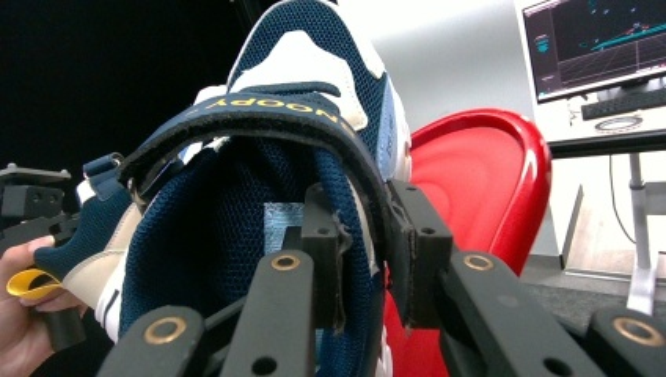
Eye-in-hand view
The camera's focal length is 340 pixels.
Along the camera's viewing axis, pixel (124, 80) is 107 cm out.
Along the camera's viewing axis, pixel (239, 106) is 8 cm out.
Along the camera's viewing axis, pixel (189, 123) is 8 cm out.
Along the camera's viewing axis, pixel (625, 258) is 149 cm out.
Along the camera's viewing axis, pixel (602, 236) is 167 cm out.
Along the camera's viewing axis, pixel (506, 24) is 129 cm out.
